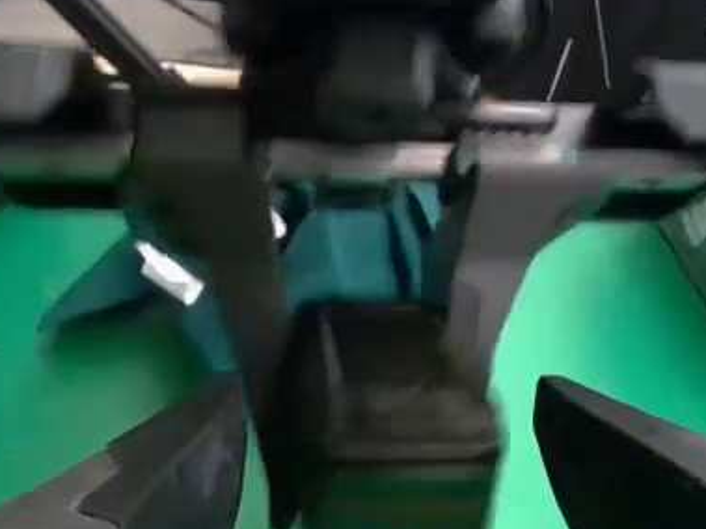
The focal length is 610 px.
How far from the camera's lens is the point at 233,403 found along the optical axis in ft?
0.313

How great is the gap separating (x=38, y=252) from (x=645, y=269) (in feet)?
1.341

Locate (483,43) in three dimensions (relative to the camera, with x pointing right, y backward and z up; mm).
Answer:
(27, -130, 47)

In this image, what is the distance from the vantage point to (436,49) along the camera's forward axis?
0.127 m

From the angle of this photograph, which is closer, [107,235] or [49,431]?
[49,431]

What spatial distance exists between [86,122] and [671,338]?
1.203 feet

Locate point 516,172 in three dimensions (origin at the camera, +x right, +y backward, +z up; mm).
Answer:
(33, -125, 19)

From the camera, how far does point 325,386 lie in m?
0.098

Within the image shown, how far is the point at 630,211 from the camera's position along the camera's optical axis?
0.171 meters

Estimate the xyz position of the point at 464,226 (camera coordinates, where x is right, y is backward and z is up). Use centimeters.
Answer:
(2.3, -12.7, 0.8)

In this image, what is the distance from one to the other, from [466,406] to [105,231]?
13.62 inches

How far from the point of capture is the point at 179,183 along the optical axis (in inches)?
4.66

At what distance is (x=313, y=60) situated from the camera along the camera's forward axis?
12.7 cm

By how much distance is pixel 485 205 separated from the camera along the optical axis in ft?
0.411

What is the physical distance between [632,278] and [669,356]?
7.4 cm

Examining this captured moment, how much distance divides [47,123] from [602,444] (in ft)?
0.377

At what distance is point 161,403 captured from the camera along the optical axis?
0.290m

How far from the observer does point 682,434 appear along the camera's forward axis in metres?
0.077

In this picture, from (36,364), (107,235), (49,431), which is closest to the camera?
(49,431)

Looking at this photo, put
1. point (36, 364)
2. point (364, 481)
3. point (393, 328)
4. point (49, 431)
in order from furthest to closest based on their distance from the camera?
point (36, 364)
point (49, 431)
point (393, 328)
point (364, 481)

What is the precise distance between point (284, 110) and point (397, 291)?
199 millimetres

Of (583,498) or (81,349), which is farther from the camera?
(81,349)

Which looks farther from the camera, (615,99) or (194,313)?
(194,313)
